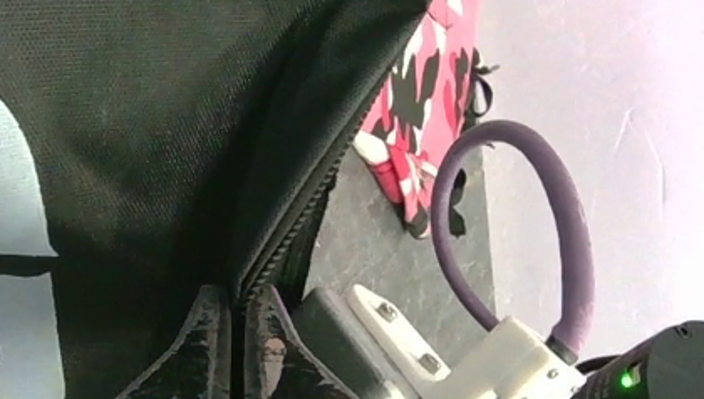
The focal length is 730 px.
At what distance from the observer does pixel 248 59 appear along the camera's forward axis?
14.9 centimetres

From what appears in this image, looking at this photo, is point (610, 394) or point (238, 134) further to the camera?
point (610, 394)

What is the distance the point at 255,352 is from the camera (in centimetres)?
10.2

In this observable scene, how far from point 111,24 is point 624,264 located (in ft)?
2.446

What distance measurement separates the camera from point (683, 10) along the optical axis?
741 mm

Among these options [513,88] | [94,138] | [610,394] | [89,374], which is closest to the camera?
[94,138]

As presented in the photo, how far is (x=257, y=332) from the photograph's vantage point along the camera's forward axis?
0.362 ft

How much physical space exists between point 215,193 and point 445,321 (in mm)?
573

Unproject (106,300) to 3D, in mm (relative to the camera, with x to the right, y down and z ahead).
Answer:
(-55, 23, 155)

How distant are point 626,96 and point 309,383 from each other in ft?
2.452

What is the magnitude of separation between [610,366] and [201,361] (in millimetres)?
164

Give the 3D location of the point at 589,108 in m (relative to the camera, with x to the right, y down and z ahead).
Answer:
(0.240, -0.094, 0.790)

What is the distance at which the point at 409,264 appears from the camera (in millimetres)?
638

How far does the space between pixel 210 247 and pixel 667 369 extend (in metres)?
0.135

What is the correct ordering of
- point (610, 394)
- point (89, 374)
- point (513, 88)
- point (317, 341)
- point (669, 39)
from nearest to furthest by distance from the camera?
1. point (89, 374)
2. point (317, 341)
3. point (610, 394)
4. point (669, 39)
5. point (513, 88)

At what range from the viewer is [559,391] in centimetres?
17.3

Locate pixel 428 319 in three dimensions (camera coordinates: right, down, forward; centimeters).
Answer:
(6.5, 10.8, 66.5)

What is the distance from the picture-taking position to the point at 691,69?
0.745m

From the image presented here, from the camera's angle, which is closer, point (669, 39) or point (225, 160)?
point (225, 160)

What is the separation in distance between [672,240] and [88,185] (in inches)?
28.87

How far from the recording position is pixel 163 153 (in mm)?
147

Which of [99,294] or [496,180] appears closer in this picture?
[99,294]

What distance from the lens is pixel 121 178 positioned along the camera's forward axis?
0.478 feet
